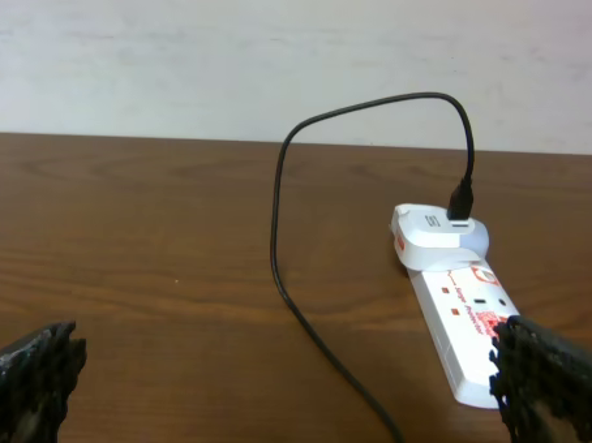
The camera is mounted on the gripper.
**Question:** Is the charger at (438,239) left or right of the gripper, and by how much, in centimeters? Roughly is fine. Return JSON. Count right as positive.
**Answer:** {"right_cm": 12}

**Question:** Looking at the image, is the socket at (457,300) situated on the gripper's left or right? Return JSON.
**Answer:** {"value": "right"}

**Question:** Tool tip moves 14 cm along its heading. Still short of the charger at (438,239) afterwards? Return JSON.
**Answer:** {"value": true}

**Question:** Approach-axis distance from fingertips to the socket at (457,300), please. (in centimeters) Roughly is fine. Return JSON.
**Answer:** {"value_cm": 18}

